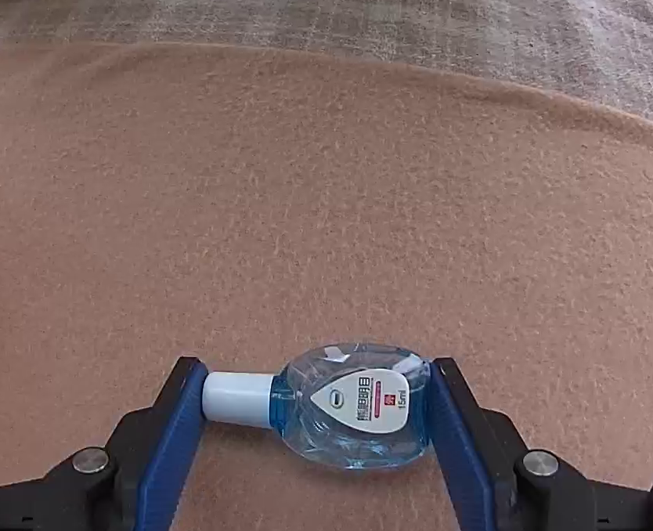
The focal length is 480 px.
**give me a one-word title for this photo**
grasp

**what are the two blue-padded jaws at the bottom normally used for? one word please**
gripping

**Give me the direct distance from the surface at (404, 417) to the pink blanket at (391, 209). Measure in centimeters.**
7.3

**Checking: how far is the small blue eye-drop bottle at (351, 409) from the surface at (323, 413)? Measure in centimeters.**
0.6

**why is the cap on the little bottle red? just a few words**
it's white, not red

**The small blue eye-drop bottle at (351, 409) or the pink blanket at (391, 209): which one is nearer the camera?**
small blue eye-drop bottle

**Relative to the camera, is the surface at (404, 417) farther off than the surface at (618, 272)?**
No

